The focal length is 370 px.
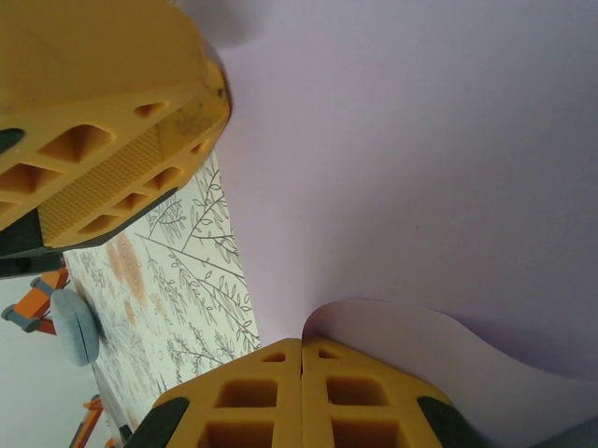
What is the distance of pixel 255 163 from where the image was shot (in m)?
0.09

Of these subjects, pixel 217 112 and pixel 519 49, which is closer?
pixel 519 49

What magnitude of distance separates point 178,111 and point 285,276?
5.0 cm

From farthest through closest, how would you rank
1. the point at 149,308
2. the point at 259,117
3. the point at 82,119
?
1. the point at 149,308
2. the point at 259,117
3. the point at 82,119

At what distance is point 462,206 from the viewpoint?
0.06 meters

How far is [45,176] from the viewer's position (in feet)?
0.23

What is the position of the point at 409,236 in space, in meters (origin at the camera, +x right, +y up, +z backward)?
(0.019, -0.002, -0.063)

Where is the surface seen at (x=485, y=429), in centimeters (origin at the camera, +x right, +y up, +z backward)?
(3.1, -3.5, -6.1)

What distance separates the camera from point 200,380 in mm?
70

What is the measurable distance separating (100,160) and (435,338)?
0.07 m

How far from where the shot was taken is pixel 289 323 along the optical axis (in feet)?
0.33

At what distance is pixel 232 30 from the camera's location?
3.38 inches

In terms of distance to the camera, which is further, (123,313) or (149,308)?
(123,313)

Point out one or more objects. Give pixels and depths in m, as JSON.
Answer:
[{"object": "sheet", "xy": [420, 168], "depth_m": 0.058}]

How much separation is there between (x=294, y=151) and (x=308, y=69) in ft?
0.06

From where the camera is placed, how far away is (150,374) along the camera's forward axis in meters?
0.26

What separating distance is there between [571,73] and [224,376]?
7.2 centimetres

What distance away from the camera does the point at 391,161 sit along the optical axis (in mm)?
62
